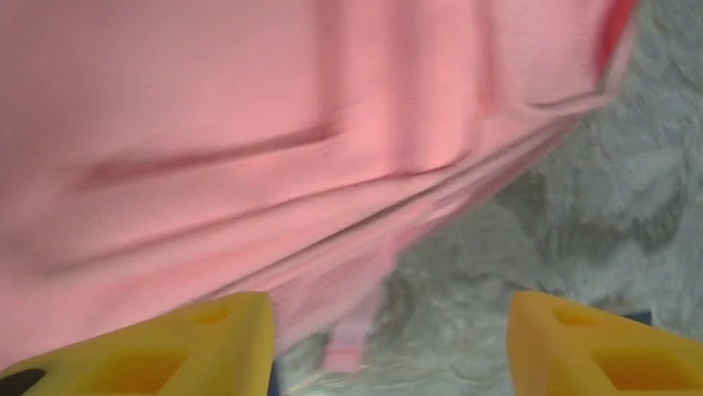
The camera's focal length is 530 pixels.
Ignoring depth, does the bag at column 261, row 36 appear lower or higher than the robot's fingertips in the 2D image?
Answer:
higher
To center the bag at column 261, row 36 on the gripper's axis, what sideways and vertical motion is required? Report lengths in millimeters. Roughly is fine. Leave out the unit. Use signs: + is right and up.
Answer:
[-35, 31]
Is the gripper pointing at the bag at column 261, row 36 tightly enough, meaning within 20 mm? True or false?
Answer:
false
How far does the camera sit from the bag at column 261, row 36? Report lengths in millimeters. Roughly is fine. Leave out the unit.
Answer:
144
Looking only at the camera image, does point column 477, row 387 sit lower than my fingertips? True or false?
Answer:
true
